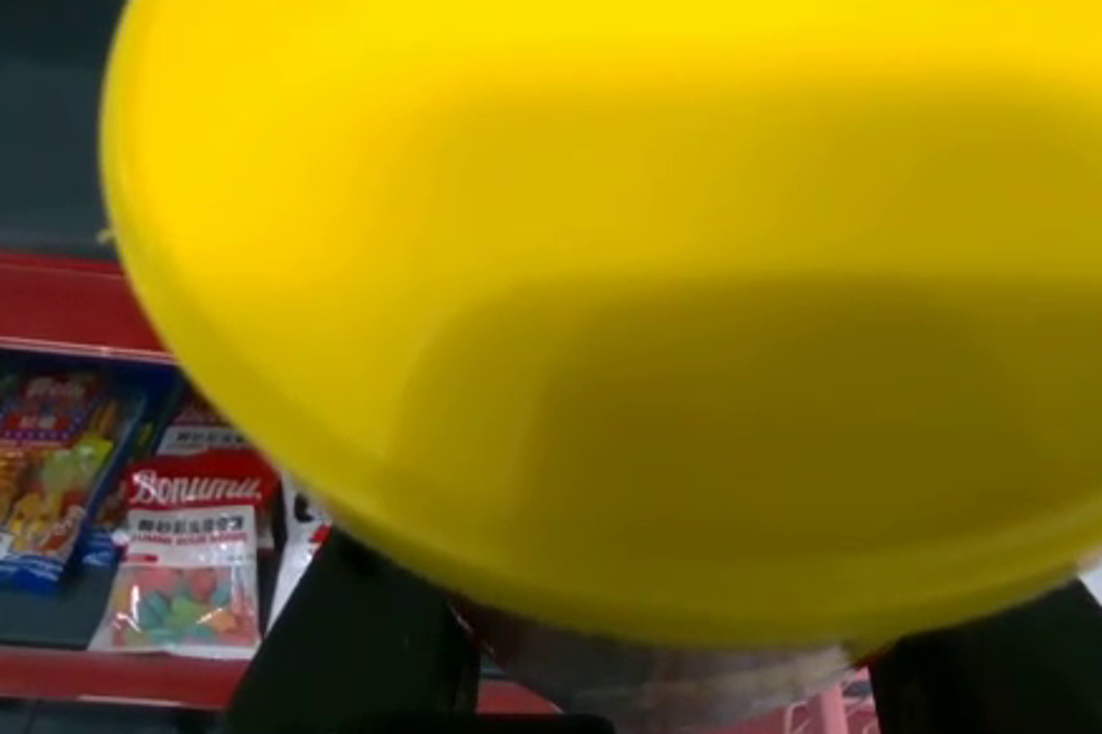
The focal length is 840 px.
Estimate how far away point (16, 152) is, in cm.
37.5
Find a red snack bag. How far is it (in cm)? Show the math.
Pixel: (182, 602)
Edge pixels: (174, 651), (196, 456)
Size in the image = √((196 - 174)² + (651 - 456)²) = 196 px
Actual size ≈ 15.8 cm
Depth = focal length · actual size / size in the image = 840 · 15.8 / 196 = 67.7 cm
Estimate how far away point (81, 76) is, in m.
0.427
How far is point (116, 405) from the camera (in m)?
0.747
